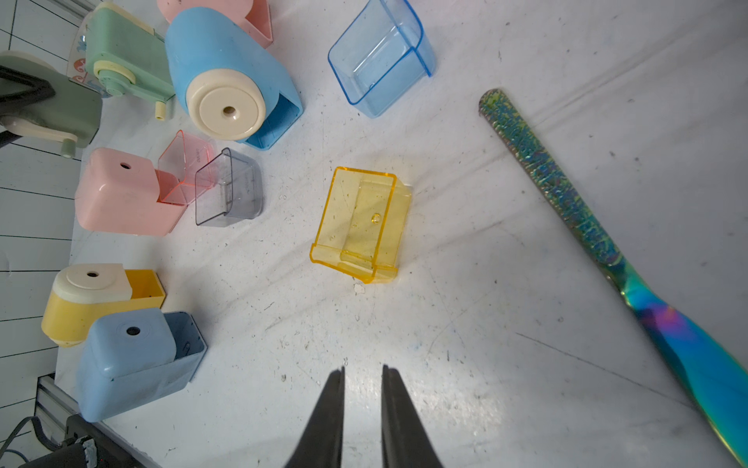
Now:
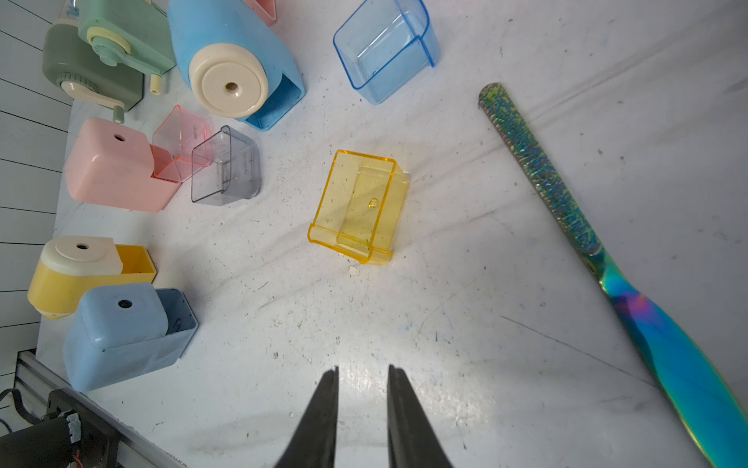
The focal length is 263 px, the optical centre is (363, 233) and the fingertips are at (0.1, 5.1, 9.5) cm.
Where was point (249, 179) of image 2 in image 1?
[251, 199]
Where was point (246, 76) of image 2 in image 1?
[243, 99]
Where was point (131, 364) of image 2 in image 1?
[140, 391]
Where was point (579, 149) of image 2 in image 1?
[590, 152]
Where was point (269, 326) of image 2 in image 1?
[276, 347]
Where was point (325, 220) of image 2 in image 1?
[327, 237]
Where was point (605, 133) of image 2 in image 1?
[616, 134]
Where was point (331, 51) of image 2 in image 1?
[327, 68]
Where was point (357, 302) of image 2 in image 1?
[363, 321]
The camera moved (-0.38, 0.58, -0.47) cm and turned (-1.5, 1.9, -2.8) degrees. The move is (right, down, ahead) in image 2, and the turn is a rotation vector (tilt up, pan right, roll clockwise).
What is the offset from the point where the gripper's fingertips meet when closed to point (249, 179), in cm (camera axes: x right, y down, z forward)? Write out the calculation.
In image 1: (251, 199)
Lens distortion: small
With the camera's turn undone = (251, 199) rotated by (1.5, -1.9, 2.8) degrees = (242, 186)
Disparity in x = 242 − 249 = -7 px, too small to triangulate
Depth by eye ≈ 23.2 cm
Right of the camera ≈ -10.1 cm
Down from the camera ≈ -4.5 cm
From the fingertips = (right, down, depth) − fingertips = (-10.1, -4.5, 23.2) − (0.1, 5.1, 9.5) = (-10.2, -9.6, 13.7) cm
Would the fingertips close on that exact spot? no
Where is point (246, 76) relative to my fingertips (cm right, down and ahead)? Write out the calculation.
In image 1: (243, 99)
Lens distortion: small
With the camera's turn undone = (243, 99) rotated by (1.5, -1.9, 2.8) degrees = (238, 82)
Disparity in x = 238 − 246 = -8 px, too small to triangulate
Depth by eye ≈ 17.7 cm
Right of the camera ≈ -7.9 cm
Down from the camera ≈ -9.9 cm
From the fingertips = (right, down, depth) − fingertips = (-7.9, -9.9, 17.7) − (0.1, 5.1, 9.5) = (-8.0, -15.0, 8.2) cm
Would the fingertips close on that exact spot? no
